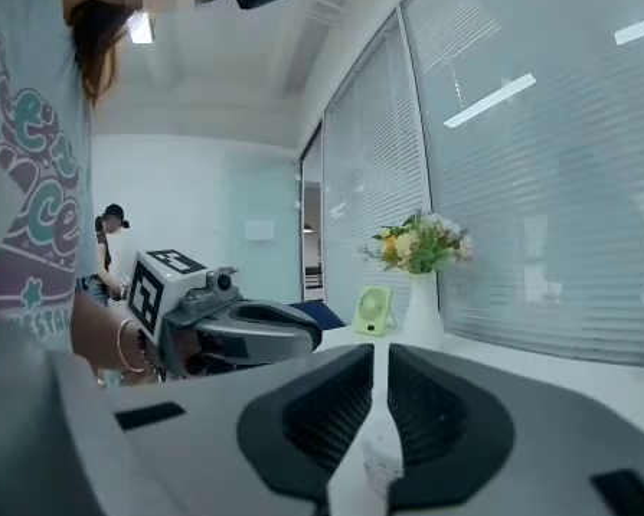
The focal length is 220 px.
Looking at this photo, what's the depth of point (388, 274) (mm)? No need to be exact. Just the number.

867

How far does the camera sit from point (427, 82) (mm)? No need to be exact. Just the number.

581

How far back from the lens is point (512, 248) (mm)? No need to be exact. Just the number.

378

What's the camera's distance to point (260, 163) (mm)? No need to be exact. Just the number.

2410

